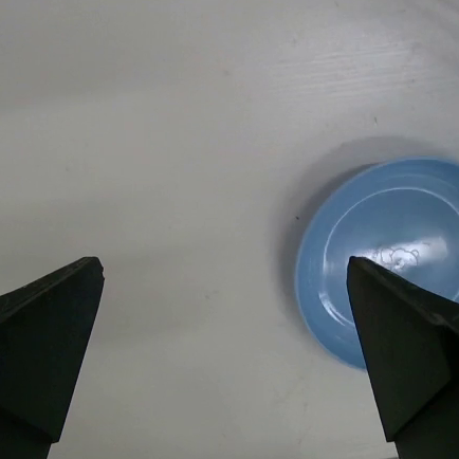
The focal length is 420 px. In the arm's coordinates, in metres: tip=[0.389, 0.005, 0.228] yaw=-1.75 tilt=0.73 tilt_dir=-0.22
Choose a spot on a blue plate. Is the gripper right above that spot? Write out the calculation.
Blue plate: at (428, 219)
Spot straight below the gripper: (221, 201)
Gap right in the picture ≈ 0.182 m
Gap up in the picture ≈ -0.018 m
Picture right, in the arm's axes = (cos(yaw), sin(yaw)) = (cos(-1.75), sin(-1.75)) = (-0.178, -0.984)
Picture up, in the arm's axes = (-sin(yaw), cos(yaw)) = (0.984, -0.178)
Move = gap right × picture right + gap up × picture up = 0.182 × (-0.178, -0.984) + (-0.018) × (0.984, -0.178) = (-0.050, -0.176) m
Goal = tip + move = (0.389, 0.005) + (-0.050, -0.176) = (0.339, -0.171) m
Distance to move = √((-0.050)² + (-0.176)²) = 0.183 m
Lined up (within 0.02 m)? 0.183 ≥ 0.02, so no
